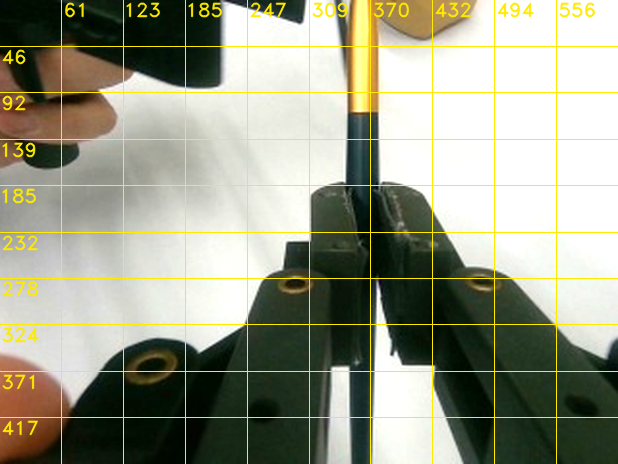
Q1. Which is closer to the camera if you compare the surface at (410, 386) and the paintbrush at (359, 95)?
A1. The paintbrush at (359, 95)

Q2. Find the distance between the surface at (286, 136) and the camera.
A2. Approx. 263 millimeters

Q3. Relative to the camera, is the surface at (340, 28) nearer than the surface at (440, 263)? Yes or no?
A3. No

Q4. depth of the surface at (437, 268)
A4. Approx. 71 millimeters

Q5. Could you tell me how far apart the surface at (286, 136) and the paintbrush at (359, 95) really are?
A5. Approx. 180 millimeters

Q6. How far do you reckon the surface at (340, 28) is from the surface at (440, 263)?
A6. Approx. 291 millimeters

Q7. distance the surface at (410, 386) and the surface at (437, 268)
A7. Approx. 119 millimeters

